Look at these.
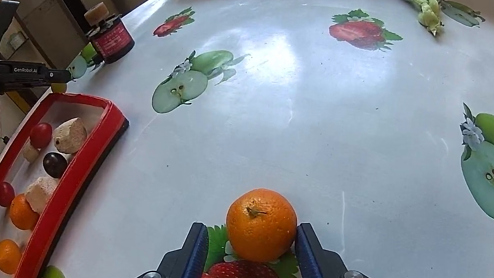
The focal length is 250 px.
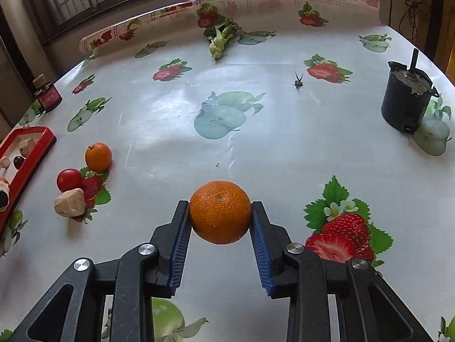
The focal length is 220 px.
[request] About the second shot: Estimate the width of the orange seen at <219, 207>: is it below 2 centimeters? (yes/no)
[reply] no
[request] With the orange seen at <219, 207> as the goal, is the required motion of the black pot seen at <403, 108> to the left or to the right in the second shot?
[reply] left
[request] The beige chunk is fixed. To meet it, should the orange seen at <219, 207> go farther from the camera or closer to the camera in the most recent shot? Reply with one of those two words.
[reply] farther
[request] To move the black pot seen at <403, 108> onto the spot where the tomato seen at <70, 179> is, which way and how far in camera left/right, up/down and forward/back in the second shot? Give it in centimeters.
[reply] left 36.9, then down 7.9, then forward 3.7
